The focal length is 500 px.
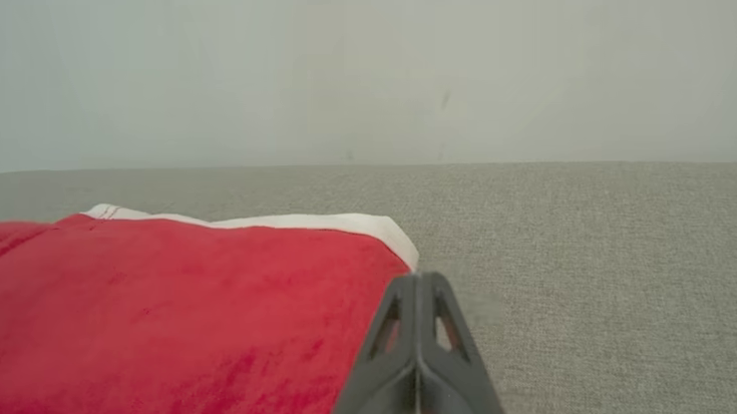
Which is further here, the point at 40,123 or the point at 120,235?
the point at 40,123

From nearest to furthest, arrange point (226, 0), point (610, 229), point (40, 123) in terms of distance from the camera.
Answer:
point (610, 229), point (226, 0), point (40, 123)

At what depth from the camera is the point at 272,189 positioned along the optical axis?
1.228 feet

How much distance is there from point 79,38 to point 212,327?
0.554 metres

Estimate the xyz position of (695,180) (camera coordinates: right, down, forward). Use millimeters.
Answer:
(203, -18, 286)

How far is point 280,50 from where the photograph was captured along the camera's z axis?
53.3 cm

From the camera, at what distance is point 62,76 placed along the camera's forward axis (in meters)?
0.641

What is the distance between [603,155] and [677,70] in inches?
3.79

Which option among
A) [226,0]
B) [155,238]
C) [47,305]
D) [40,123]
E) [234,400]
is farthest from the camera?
[40,123]

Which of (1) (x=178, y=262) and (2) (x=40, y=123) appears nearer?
(1) (x=178, y=262)

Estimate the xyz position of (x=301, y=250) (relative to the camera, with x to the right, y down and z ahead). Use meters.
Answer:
(-0.026, 0.017, 0.196)

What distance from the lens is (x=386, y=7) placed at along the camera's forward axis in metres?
0.476

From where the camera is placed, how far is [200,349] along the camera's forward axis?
0.536ft

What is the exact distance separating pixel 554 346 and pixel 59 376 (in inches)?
6.84

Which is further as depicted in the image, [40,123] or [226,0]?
[40,123]

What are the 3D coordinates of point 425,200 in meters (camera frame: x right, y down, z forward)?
(0.037, -0.004, 0.315)

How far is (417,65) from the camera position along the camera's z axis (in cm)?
49.3

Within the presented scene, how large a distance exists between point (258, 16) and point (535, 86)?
0.277 m

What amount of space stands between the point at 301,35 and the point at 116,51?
0.223m

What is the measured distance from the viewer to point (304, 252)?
195mm

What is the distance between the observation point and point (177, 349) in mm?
165

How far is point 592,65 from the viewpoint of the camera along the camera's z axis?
1.431 feet

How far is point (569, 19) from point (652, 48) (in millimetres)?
76
